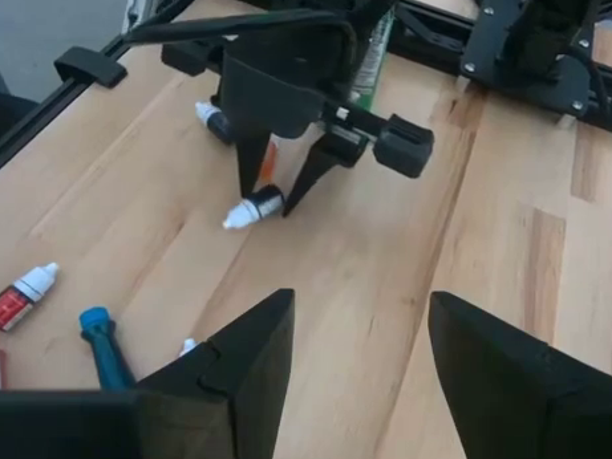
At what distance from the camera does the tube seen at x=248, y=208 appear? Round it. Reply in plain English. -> Its depth is about 13 inches.
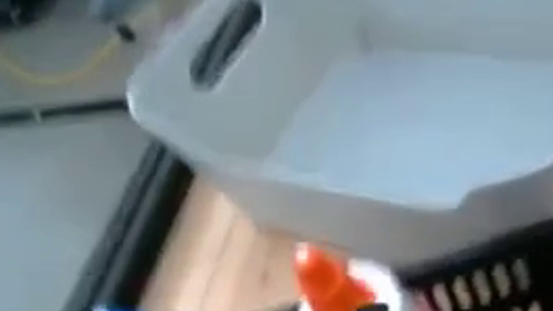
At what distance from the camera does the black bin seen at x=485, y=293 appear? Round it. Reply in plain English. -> Its depth is about 8 inches.
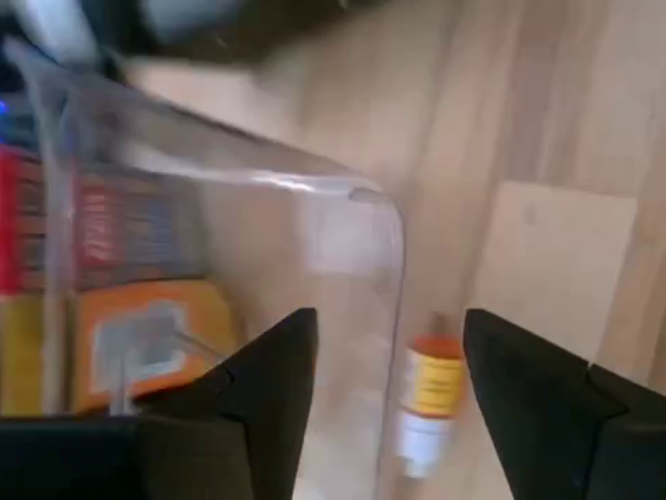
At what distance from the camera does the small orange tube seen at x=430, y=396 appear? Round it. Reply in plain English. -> Its depth is about 6 inches.
